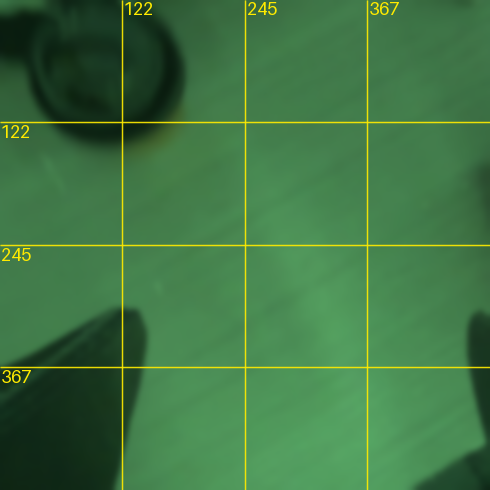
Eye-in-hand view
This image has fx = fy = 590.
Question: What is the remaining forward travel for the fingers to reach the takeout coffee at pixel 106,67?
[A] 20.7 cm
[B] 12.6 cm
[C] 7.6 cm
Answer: A

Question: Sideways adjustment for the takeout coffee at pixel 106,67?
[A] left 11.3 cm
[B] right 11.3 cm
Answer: A

